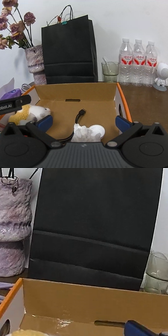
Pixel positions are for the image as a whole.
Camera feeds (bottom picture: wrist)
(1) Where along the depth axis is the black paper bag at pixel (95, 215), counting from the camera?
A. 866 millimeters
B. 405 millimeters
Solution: B
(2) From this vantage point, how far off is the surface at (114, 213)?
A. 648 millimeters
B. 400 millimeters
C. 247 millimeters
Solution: B
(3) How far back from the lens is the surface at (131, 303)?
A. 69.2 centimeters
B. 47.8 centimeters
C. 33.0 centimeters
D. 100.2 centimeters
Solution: C
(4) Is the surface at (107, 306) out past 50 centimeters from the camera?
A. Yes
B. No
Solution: B
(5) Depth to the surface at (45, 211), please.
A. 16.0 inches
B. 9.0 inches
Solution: A
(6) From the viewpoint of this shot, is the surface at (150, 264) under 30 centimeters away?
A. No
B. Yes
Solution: A
